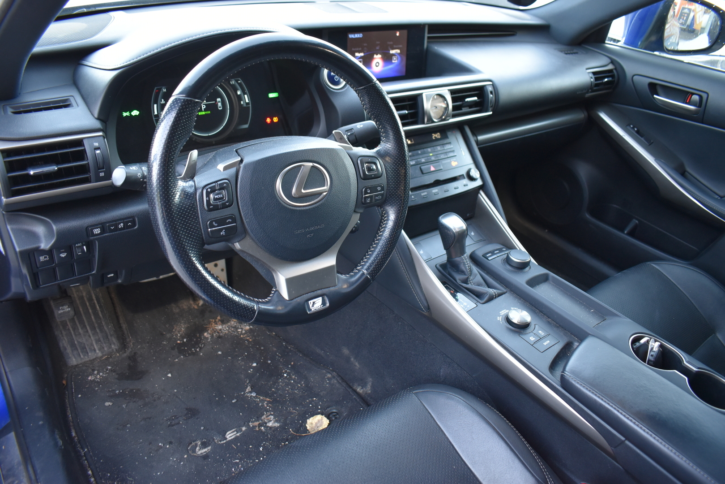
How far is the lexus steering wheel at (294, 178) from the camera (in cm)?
72.2
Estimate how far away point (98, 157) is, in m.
0.710
